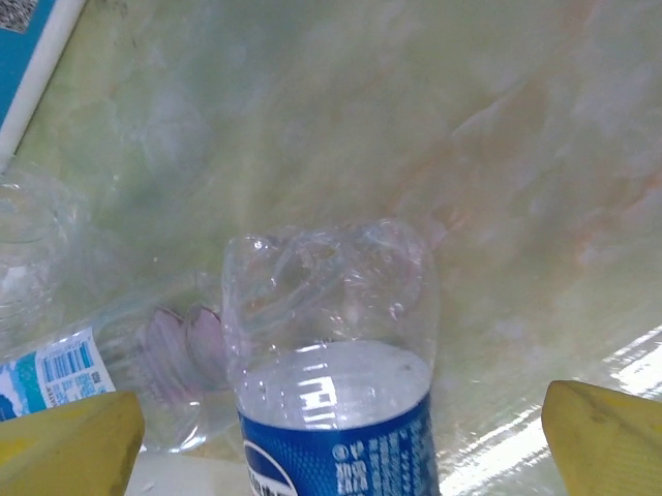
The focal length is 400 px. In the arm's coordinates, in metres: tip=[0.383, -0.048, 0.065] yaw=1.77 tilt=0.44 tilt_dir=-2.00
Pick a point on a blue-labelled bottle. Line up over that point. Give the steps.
Blue-labelled bottle: at (331, 393)
Where the gripper would land: (346, 398)
Offset right in the picture ≈ -0.004 m
Offset up in the picture ≈ 0.001 m
Picture right, in the arm's axes = (cos(yaw), sin(yaw)) = (cos(1.77), sin(1.77)) = (-0.198, 0.980)
Picture up, in the arm's axes = (-sin(yaw), cos(yaw)) = (-0.980, -0.198)
Move = offset right * picture right + offset up * picture up = -0.004 * (-0.198, 0.980) + 0.001 * (-0.980, -0.198) = (0.000, -0.004) m
Target = tip + move = (0.383, -0.048) + (0.000, -0.004) = (0.383, -0.052) m
Distance to move = sqrt(0.000^2 + (-0.004)^2) = 0.004 m
Already lined up (within 0.02 m)? 0.004 < 0.02, so yes
